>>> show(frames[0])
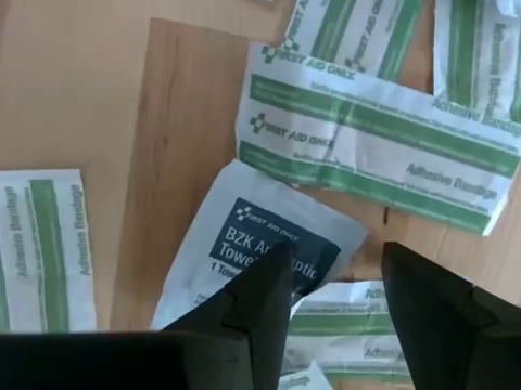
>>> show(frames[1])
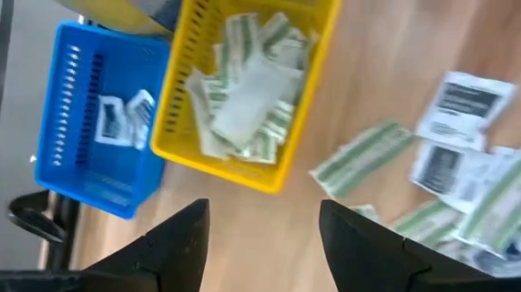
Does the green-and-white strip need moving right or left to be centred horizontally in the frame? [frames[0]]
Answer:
right
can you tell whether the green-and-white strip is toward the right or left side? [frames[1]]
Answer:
right
